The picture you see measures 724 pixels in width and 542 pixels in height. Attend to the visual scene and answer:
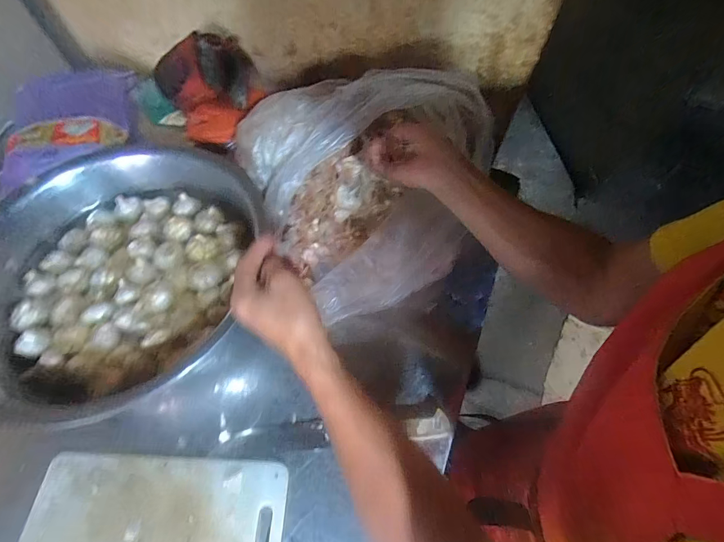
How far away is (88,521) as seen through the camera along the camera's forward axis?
45.9 cm

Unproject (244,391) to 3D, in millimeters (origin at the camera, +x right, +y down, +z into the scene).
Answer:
(-190, 195, 555)

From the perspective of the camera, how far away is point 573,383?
129.4cm

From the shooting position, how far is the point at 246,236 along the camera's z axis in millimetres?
602

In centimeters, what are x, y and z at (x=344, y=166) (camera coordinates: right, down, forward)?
(-3.1, -18.3, 60.3)

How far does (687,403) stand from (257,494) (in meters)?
0.500

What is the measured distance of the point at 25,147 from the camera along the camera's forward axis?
2.377ft

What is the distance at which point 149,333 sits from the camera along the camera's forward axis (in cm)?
51.7

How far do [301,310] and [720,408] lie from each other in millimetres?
285

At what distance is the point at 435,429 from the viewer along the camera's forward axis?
50.9cm

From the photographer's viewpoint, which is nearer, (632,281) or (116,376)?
(632,281)

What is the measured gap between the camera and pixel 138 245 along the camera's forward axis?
583 mm

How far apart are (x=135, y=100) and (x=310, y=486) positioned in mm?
982

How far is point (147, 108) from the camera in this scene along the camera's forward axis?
0.829m

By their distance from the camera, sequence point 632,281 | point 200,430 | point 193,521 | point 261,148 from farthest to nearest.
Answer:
point 261,148
point 200,430
point 193,521
point 632,281

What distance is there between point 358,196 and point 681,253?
41.3 cm

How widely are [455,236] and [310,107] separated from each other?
31.9cm

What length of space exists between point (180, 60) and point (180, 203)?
33.6 centimetres

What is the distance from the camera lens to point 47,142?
737 millimetres

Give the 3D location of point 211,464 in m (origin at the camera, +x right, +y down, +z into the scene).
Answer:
(-0.217, 0.279, 0.496)

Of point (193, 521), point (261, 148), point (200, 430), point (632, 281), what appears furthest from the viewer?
point (261, 148)

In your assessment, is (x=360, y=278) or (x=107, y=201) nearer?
(x=360, y=278)

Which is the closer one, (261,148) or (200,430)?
(200,430)
